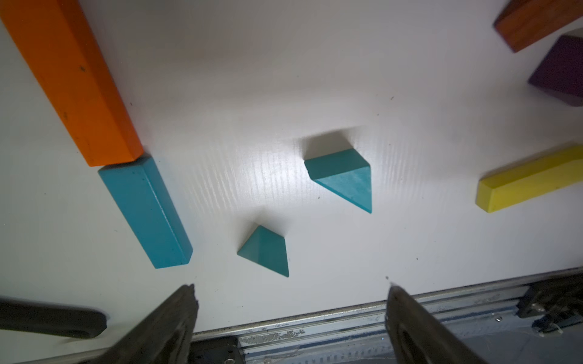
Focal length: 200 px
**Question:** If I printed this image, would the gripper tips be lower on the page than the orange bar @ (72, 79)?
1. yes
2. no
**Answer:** 1. yes

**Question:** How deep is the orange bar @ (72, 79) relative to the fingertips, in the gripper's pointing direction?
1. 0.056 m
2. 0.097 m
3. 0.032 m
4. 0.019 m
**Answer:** 1. 0.056 m

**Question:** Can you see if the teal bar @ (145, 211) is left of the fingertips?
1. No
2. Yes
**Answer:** 2. Yes

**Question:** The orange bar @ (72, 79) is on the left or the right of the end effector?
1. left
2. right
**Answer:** 1. left

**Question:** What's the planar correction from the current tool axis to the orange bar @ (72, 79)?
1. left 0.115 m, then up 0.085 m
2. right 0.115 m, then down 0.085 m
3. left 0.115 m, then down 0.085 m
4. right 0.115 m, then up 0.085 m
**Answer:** 1. left 0.115 m, then up 0.085 m

